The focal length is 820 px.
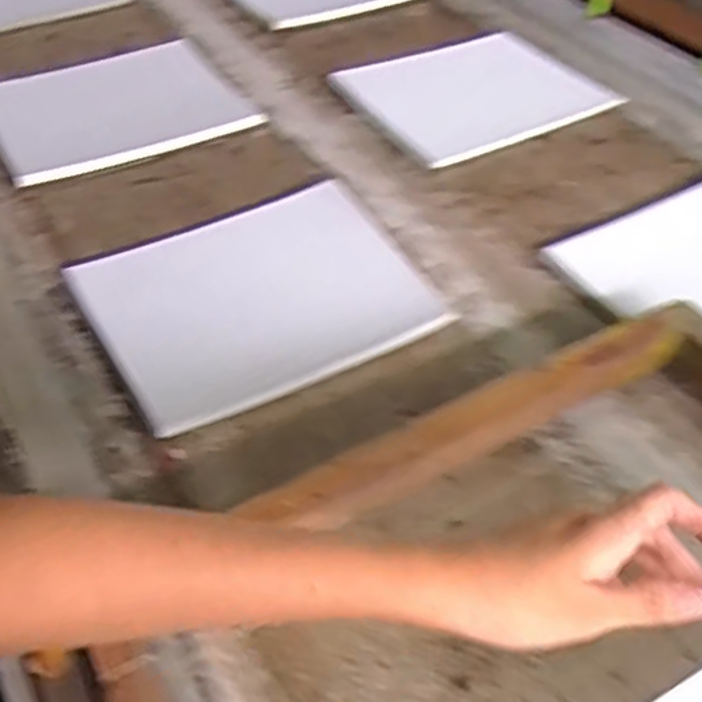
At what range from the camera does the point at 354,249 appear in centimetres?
74.8

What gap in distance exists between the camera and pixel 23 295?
70.7 cm

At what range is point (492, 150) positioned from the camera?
34.59 inches

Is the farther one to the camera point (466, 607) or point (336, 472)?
point (336, 472)

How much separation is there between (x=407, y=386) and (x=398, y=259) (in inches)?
6.15

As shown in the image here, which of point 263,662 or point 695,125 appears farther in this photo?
point 695,125

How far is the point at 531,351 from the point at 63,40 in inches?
30.31

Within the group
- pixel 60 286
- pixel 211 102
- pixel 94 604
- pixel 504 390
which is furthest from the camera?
pixel 211 102

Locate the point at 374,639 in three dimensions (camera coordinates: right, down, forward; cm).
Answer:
(1.3, 17.2, 51.3)

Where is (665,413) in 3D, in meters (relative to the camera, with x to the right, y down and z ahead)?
(0.237, 0.045, 0.640)

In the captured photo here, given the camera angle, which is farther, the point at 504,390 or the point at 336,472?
the point at 504,390

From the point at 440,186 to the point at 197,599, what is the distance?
0.594m

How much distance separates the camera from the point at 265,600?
1.081ft

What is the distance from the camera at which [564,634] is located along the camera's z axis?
1.129 feet

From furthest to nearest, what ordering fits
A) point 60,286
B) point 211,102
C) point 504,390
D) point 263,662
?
point 211,102 > point 60,286 > point 504,390 > point 263,662

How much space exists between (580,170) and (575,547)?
0.613 m

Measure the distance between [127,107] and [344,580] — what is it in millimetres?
883

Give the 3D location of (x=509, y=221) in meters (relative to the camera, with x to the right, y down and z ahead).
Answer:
(0.155, -0.128, 0.799)

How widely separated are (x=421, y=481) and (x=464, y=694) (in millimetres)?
128

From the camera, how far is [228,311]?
675 millimetres

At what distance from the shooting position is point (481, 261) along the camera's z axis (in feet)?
2.508

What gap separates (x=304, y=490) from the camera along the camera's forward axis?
20.46 inches

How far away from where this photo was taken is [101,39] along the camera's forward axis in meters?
1.098
